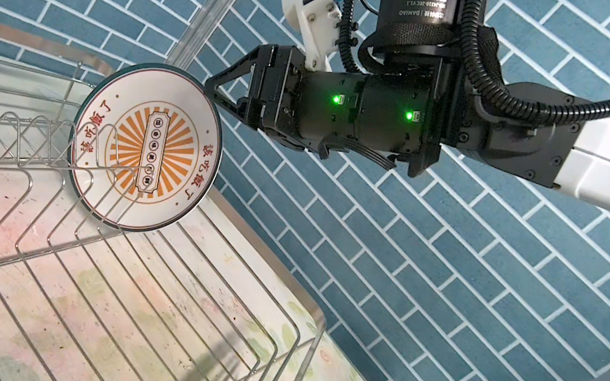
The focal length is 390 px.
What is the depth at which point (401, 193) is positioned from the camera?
2.325 ft

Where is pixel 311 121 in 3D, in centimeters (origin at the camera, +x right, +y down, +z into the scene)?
(0.3, -4.9, 30.6)

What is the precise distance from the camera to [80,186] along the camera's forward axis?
0.40 metres

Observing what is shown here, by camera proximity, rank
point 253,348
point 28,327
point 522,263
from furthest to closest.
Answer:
point 522,263
point 253,348
point 28,327

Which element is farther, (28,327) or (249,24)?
(249,24)

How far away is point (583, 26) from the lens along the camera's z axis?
0.64 m

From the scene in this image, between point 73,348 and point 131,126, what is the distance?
22.6 centimetres

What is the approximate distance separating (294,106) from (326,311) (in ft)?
1.71

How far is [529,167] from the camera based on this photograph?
0.862ft

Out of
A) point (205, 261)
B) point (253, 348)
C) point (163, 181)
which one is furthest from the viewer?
point (205, 261)

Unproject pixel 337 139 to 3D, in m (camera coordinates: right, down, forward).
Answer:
(0.023, -0.036, 0.305)

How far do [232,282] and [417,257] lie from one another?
335 millimetres

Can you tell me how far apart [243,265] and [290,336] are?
0.404 ft

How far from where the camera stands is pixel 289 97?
0.30m

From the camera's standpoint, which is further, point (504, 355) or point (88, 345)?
point (504, 355)

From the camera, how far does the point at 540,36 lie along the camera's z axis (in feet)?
2.14

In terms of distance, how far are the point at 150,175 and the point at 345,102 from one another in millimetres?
244

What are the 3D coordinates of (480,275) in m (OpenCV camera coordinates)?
(0.280, 0.132, 0.677)

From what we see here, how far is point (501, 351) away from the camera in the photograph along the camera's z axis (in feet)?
2.20

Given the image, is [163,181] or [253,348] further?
[253,348]

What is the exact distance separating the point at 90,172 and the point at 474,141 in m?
0.37

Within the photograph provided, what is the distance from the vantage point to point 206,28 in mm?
791

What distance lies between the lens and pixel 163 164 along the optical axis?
42.0cm
